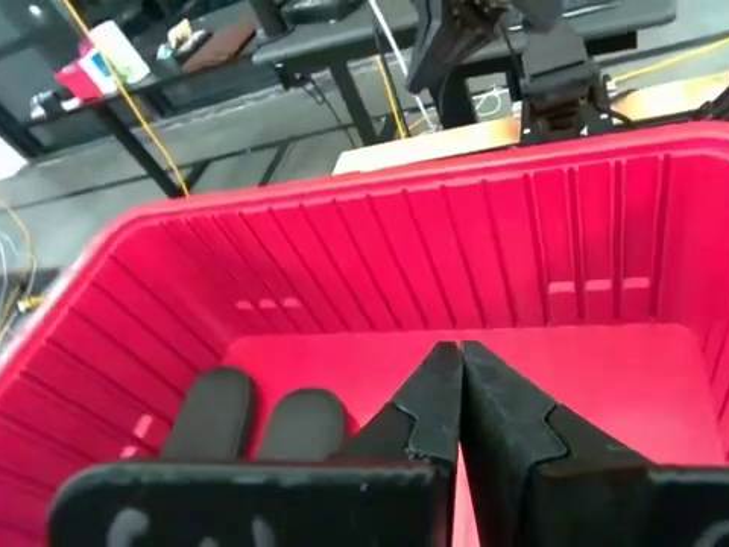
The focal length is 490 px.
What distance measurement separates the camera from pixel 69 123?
4.875 m

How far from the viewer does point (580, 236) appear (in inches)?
15.29

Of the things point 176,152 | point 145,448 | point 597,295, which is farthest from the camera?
point 176,152

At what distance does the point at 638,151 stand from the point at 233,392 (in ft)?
1.461

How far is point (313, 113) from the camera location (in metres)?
3.299

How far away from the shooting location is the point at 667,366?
0.408 metres

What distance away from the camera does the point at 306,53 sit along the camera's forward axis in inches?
38.86

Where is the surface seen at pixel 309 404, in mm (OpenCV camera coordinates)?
(-52, 127, 482)

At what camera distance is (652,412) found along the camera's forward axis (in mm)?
390

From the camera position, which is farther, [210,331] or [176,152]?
[176,152]

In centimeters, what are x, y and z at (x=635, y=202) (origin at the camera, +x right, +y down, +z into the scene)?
(20.5, -5.3, 35.2)

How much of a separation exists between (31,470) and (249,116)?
11.740 feet

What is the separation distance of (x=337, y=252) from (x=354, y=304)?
77 millimetres

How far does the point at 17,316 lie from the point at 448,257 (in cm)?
331.0

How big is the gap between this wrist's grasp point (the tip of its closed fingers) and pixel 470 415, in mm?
24

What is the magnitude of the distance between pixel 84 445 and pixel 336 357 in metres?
0.247

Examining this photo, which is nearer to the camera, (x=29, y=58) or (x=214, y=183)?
(x=214, y=183)

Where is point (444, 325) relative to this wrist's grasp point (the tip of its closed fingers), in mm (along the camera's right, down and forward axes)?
(65, 36, 411)

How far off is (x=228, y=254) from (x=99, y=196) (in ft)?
12.488

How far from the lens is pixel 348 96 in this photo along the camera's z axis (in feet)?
7.601

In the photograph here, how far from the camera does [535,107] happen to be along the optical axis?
1.922 ft

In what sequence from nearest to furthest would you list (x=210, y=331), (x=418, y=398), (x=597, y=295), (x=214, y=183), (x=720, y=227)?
(x=418, y=398) → (x=720, y=227) → (x=597, y=295) → (x=210, y=331) → (x=214, y=183)

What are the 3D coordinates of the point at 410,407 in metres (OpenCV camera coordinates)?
(0.007, 0.019, 0.070)

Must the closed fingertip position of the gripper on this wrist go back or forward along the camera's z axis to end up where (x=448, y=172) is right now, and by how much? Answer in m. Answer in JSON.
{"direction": "forward", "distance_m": 0.274}

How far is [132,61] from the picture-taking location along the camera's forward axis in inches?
87.92

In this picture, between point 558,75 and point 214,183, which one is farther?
point 214,183

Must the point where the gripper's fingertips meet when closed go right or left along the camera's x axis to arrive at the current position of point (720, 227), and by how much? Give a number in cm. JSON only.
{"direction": "right", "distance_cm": 22.5}
